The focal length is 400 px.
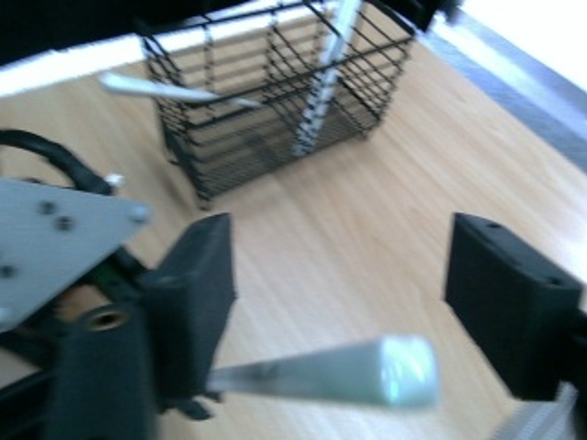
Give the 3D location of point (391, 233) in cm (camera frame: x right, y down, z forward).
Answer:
(9.0, 1.3, 36.2)

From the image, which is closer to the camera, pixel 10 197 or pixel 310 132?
pixel 10 197

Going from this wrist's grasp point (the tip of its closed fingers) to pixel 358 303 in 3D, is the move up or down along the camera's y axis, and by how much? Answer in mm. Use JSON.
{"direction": "down", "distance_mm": 61}

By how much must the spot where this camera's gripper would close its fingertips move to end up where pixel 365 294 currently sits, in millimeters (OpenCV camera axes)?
(48, 55, 215)

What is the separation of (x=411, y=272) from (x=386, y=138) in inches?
6.35

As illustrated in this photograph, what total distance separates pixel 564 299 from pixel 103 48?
1430 millimetres

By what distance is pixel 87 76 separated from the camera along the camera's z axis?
44.1 cm

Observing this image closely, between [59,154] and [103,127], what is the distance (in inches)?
8.28

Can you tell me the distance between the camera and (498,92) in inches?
60.56

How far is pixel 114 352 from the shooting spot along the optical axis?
6.0 centimetres

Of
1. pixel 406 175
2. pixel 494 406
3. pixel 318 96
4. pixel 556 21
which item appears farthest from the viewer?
pixel 556 21

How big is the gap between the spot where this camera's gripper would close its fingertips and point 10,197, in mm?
119

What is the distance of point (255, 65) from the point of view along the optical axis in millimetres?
477

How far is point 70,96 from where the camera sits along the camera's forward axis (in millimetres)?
421

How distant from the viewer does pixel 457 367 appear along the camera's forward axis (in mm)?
299

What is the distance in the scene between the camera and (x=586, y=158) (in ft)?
4.51

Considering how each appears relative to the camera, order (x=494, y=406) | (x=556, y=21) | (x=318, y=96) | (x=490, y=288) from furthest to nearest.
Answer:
(x=556, y=21) > (x=318, y=96) > (x=494, y=406) > (x=490, y=288)

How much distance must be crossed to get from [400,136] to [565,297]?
39.0 centimetres

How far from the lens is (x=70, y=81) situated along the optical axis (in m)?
0.43

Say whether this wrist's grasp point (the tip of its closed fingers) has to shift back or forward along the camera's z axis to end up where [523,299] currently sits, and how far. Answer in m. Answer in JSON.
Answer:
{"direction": "back", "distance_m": 0.042}

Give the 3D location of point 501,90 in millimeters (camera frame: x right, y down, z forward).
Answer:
(826, -513, 1546)

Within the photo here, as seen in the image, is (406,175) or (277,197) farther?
(406,175)

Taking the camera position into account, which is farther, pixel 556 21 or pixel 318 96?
pixel 556 21

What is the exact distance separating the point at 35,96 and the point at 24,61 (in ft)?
2.88

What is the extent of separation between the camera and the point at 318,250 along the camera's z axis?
13.59 inches

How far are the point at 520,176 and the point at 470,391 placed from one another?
24.4cm

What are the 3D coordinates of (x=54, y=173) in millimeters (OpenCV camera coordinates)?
(-216, -42, 365)
